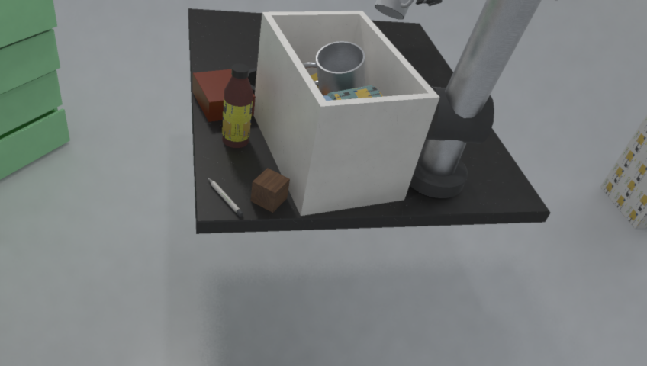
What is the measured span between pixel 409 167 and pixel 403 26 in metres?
0.754

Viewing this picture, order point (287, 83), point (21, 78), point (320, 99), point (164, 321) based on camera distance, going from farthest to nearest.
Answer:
point (21, 78)
point (164, 321)
point (287, 83)
point (320, 99)

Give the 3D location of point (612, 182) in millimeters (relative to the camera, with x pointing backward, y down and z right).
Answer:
(-2424, -2, 1263)

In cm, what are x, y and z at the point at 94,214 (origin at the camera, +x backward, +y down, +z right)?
(-190.2, 10.9, -78.7)

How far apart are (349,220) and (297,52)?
0.343m

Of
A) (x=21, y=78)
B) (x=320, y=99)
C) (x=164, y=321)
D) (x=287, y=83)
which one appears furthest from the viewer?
(x=21, y=78)

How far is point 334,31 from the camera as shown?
41.53 inches

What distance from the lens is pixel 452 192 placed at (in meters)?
1.016

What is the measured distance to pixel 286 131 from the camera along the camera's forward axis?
945 millimetres

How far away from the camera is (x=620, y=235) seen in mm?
2262

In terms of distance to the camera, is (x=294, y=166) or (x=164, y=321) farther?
(x=164, y=321)

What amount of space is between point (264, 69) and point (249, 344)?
2.999ft

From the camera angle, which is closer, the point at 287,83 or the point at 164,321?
the point at 287,83

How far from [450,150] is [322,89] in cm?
25.0

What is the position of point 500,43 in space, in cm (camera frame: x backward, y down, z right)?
(-80.7, -20.3, 25.8)

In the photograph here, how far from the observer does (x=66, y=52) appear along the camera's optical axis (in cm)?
263.5

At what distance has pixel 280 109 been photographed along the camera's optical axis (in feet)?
3.154

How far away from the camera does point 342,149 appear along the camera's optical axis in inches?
33.88

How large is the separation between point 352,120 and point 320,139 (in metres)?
0.056

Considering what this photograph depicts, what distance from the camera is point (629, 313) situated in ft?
6.401

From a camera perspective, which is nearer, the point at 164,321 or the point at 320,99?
the point at 320,99

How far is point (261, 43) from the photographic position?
1.018m

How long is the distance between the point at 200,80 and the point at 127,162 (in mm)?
1146
